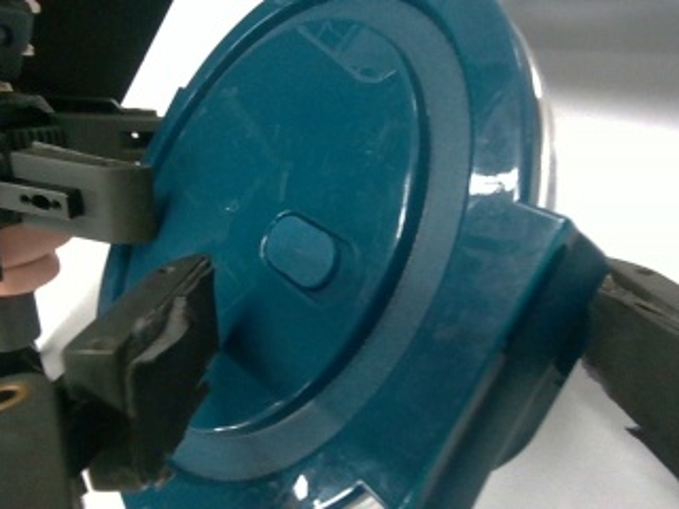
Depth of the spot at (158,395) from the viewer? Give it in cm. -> 6.9
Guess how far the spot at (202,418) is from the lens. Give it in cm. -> 9.1
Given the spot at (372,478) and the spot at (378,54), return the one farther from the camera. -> spot at (378,54)
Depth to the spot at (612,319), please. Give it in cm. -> 7.2
